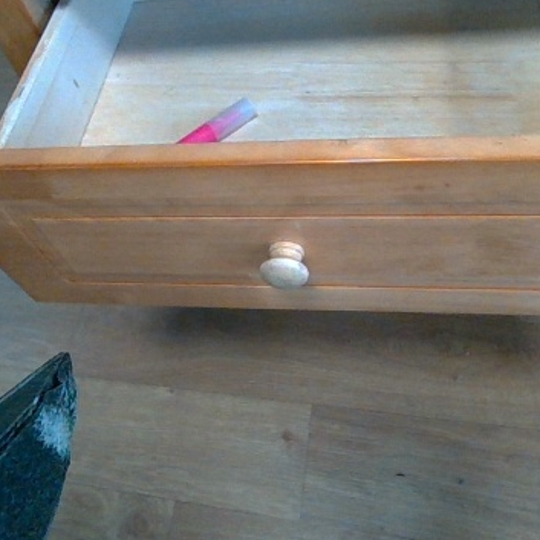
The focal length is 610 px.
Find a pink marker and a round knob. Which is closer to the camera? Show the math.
Pink marker: at (239, 113), depth ≈ 42.1 cm
Round knob: at (283, 271), depth ≈ 30.2 cm
Comparison: 30.2 < 42.1
Closer to the camera: round knob
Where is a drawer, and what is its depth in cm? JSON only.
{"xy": [450, 152], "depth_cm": 24.7}
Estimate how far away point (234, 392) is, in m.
0.630
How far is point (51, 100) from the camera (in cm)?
39.8
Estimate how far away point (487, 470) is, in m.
0.549
